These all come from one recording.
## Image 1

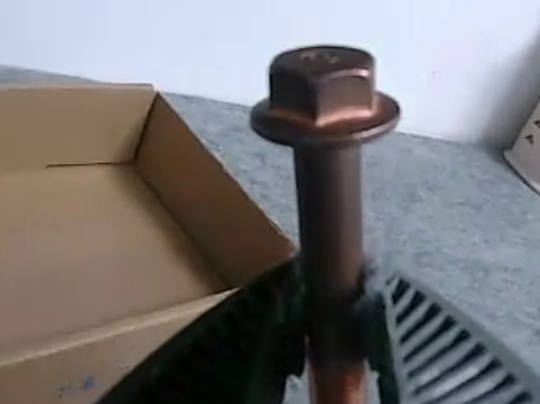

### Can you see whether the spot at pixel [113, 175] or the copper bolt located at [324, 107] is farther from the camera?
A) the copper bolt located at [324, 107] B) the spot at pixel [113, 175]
B) the spot at pixel [113, 175]

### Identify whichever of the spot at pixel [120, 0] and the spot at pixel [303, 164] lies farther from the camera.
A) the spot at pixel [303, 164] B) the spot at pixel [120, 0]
B) the spot at pixel [120, 0]

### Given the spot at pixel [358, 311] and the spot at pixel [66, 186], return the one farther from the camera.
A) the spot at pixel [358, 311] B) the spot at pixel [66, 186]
B) the spot at pixel [66, 186]

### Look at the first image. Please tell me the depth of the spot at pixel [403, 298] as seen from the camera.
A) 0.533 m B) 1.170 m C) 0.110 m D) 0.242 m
C) 0.110 m

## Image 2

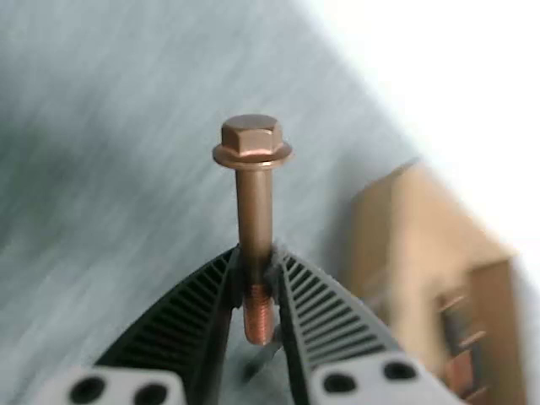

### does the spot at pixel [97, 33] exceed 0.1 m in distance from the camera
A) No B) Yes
B) Yes

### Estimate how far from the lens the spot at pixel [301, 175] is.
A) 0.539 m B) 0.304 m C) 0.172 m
B) 0.304 m

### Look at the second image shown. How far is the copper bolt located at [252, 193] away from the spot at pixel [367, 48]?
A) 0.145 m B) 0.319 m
B) 0.319 m

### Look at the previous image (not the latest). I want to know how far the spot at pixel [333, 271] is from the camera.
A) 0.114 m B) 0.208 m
A) 0.114 m

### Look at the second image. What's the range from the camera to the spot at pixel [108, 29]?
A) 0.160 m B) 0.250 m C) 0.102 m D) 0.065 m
B) 0.250 m

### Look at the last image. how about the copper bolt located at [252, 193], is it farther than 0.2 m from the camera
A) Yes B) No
B) No

